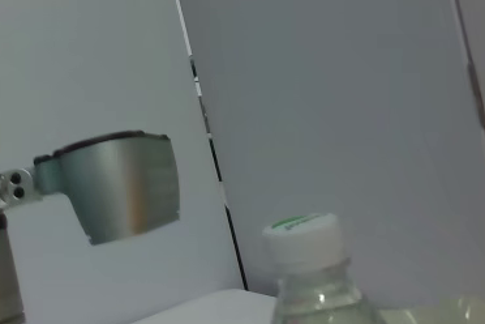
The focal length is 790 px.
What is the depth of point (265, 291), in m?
0.897
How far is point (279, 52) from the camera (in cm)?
76.5
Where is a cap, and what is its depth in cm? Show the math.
Position in the image: (304, 244)
Endpoints: (269, 253), (342, 234)
Apparent span = √((342 − 269)² + (253 − 234)²) = 75 px
True span ≈ 3.0 cm
Depth = focal length × true span ÷ apparent span = 790 × 3.0 ÷ 75 = 31.6 cm
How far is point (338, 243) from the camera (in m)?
0.317
